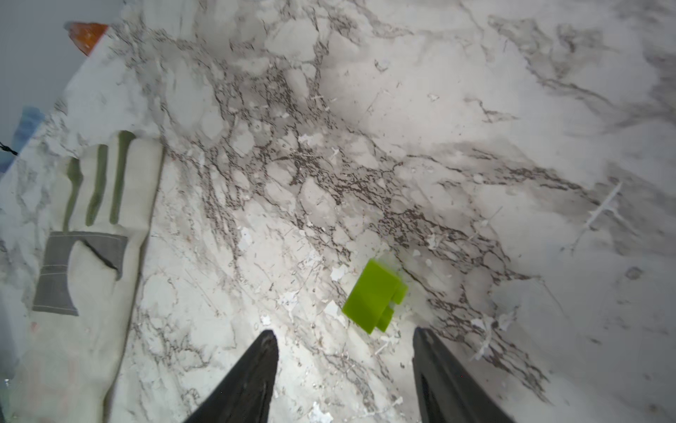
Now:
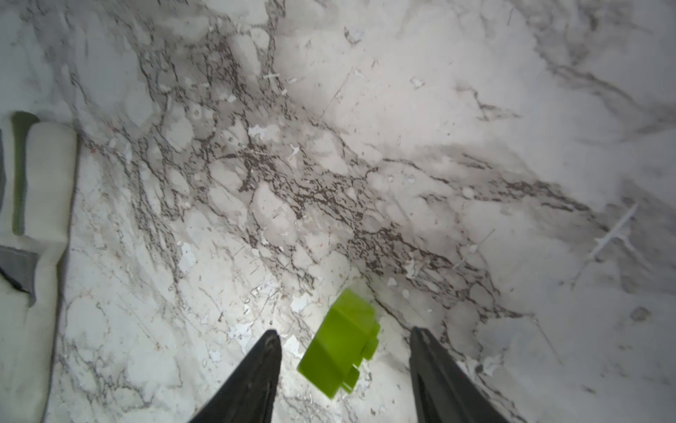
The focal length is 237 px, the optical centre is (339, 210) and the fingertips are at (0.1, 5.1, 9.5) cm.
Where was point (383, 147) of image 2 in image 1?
[407, 146]
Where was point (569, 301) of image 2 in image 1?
[571, 265]
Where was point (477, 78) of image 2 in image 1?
[482, 91]
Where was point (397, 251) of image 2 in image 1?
[420, 227]
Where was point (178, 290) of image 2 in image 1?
[236, 266]
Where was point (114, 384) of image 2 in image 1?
[178, 347]
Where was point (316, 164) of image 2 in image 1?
[352, 161]
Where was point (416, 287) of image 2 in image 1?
[437, 257]
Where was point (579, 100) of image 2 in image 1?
[565, 104]
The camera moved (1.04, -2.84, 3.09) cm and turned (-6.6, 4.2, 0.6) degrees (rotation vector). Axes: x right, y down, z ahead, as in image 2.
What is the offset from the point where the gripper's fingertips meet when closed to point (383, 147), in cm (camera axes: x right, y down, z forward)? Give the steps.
Same point in image 1: (407, 146)
Lens distortion: small
Without the rotation = (407, 146) rotated by (6.6, -4.2, -0.6) degrees = (390, 116)
Parallax in y = 116 - 147 = -31 px
Pixels from centre = 116 - 210 = -94 px
Depth = (focal length · move down - pixels from centre · move ahead) / parallax = (237 · (-2.84) - (-94) · 3.09) / (-31) = (-673.08 - (-290.46)) / (-31) = -382.62 / (-31) = 12.3 cm
Right of the camera ≈ 2.3 cm
Down from the camera ≈ -3.1 cm
From the fingertips = (right, down, depth) - fingertips = (2.3, -3.1, 12.3) - (0.1, 5.1, 9.5) = (2.2, -8.2, 2.8) cm
Between the fingers? no
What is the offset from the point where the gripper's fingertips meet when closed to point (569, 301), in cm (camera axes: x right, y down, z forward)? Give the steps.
Same point in image 1: (571, 265)
Lens distortion: small
Without the rotation = (571, 265) rotated by (6.6, -4.2, -0.6) degrees = (536, 232)
Parallax in y = 232 - 301 = -69 px
Pixels from centre = 232 - 210 = 22 px
Depth = (focal length · move down - pixels from centre · move ahead) / parallax = (237 · (-2.84) - 22 · 3.09) / (-69) = (-673.08 - 67.98) / (-69) = -741.06 / (-69) = 10.7 cm
Right of the camera ≈ 10.4 cm
Down from the camera ≈ 3.9 cm
From the fingertips = (right, down, depth) - fingertips = (10.4, 3.9, 10.7) - (0.1, 5.1, 9.5) = (10.3, -1.2, 1.2) cm
Between the fingers? no
